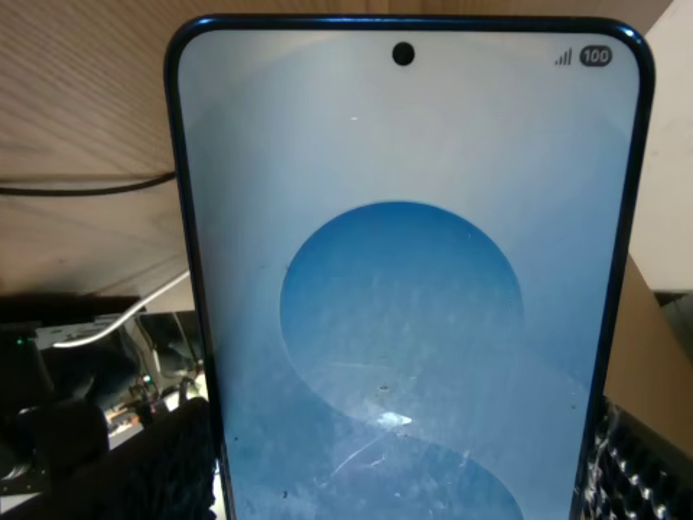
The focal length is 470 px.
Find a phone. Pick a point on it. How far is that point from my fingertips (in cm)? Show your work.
Where the fingertips would meet: pixel (404, 426), depth ≈ 9.5 cm
Phone: pixel (410, 149), depth ≈ 7.1 cm
Forward = object depth - fingertip depth = 7.1 - 9.5 = -2.4 cm
Right of the fingertips ≈ 0.1 cm
Down from the fingertips ≈ -5.0 cm
Straight-line distance = √(forward² + right² + down²) = √((-2.4)² + 0.1² + (-5.0)²) = 5.5 cm
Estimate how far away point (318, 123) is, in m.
0.070
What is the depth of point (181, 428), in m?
0.079
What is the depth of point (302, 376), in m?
0.082
